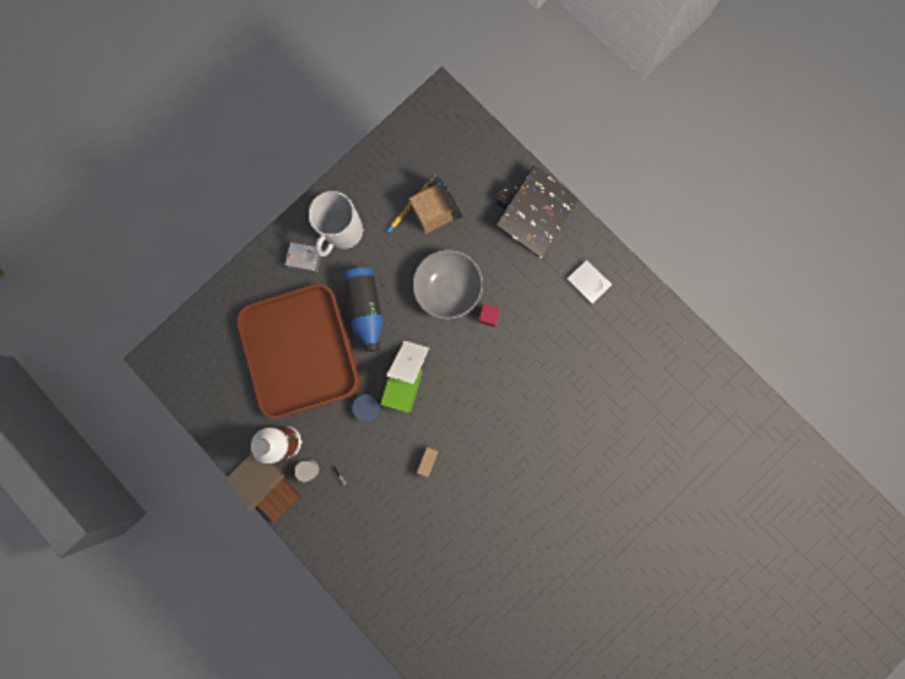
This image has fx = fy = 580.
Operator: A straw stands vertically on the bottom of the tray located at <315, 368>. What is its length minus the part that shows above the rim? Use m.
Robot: 0.021
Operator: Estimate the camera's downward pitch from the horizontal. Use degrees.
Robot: 84
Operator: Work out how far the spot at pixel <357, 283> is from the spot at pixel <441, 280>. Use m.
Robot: 0.169
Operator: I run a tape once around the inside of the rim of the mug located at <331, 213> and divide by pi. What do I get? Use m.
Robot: 0.082
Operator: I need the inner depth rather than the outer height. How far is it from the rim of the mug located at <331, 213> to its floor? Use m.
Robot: 0.102
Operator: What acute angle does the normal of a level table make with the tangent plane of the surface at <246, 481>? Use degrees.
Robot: 73
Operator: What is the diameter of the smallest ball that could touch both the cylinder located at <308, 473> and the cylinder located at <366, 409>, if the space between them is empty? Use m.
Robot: 0.122
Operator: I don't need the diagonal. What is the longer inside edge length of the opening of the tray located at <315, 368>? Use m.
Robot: 0.224
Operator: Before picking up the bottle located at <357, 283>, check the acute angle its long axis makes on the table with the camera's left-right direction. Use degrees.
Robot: 78
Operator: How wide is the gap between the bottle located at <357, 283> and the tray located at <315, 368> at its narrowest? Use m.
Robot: 0.018
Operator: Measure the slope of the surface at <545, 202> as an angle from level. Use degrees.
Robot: 20
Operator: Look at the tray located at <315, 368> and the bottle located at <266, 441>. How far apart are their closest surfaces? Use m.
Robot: 0.017
